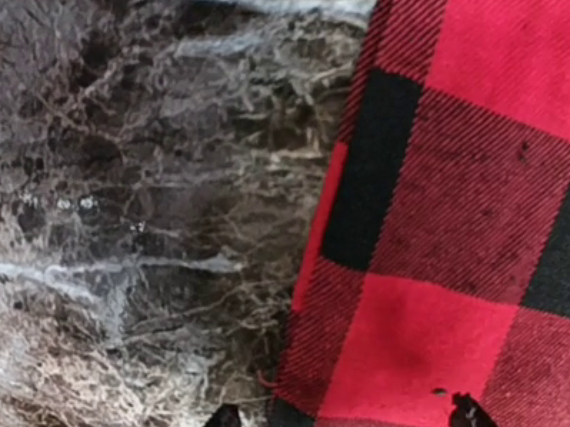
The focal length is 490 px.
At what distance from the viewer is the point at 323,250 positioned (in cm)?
10.0

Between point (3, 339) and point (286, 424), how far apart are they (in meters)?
0.079

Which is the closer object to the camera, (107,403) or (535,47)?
(535,47)

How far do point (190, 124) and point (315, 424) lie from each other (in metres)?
0.076

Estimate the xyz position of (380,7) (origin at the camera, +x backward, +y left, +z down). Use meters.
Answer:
(-0.085, -0.018, -0.038)

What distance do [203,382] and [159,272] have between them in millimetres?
31

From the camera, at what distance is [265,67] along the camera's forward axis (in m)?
0.091

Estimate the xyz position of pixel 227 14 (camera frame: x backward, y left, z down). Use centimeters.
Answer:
(-8.8, 1.1, -3.7)

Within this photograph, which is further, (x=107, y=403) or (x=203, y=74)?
(x=107, y=403)

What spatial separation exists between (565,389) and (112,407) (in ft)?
0.391

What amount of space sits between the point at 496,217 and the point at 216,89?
0.063 metres

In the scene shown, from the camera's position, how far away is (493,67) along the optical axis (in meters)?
0.086

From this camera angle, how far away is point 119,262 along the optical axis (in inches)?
4.21

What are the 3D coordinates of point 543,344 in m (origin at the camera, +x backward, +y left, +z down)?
(-0.104, -0.061, 0.033)

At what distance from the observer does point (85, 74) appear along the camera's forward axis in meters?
0.093

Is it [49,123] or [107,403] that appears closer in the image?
[49,123]

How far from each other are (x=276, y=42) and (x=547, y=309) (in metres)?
0.085

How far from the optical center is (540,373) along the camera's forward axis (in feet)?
0.348

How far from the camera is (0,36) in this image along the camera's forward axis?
0.298ft

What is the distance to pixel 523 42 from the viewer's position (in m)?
0.083

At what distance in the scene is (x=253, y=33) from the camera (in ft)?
0.292
